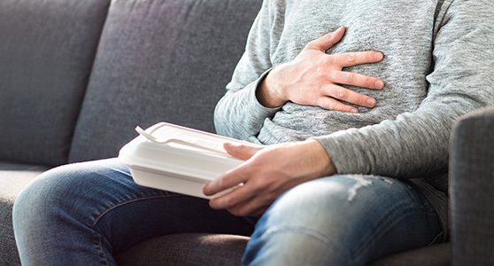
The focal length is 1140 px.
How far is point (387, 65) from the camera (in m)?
1.893
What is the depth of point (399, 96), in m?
1.865
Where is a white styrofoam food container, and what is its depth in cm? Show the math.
Position in the image: (177, 158)
Endpoints: (119, 156), (241, 161)
Size in the image = √((241 − 119)² + (161 − 156)²) = 122 px
Actual size ≈ 18.5 cm
Distance from the camera = focal length × actual size / size in the image = 1140 × 18.5 / 122 = 172.9 cm
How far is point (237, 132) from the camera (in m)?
2.146
